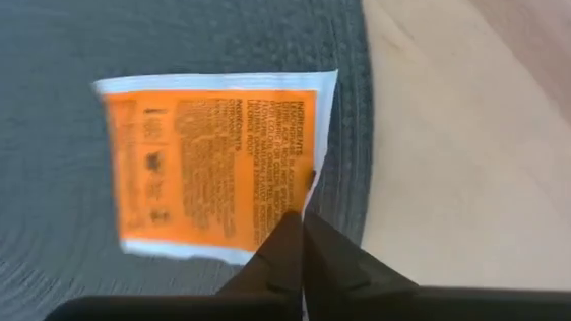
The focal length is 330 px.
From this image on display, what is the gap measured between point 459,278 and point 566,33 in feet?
0.272

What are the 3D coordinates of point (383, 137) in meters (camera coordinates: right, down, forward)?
(0.032, -0.007, 0.110)

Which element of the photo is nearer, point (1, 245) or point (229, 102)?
point (229, 102)

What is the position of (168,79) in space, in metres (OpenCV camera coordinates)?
(-0.039, -0.027, 0.108)

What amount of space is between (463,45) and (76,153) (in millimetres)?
136

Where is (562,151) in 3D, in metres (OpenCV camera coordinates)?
(0.086, -0.003, 0.106)

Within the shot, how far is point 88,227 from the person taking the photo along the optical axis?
124 mm

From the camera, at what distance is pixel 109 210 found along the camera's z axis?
0.121 metres

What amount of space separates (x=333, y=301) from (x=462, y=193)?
0.222ft

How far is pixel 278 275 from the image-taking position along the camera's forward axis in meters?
0.064

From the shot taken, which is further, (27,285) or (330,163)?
(27,285)

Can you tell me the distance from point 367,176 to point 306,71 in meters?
0.040

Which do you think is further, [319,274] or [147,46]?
[147,46]

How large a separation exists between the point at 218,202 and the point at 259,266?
48 millimetres

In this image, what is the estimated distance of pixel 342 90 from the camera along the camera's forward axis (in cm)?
10.5

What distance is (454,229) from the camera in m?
0.114

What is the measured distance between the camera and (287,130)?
0.345ft

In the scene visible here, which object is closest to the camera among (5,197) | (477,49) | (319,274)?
(319,274)

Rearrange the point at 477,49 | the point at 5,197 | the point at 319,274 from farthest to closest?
the point at 5,197
the point at 477,49
the point at 319,274

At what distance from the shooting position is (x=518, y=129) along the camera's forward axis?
10.6cm

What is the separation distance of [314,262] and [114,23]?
99mm

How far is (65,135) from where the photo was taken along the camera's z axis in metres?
0.117

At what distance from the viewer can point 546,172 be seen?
0.108 m
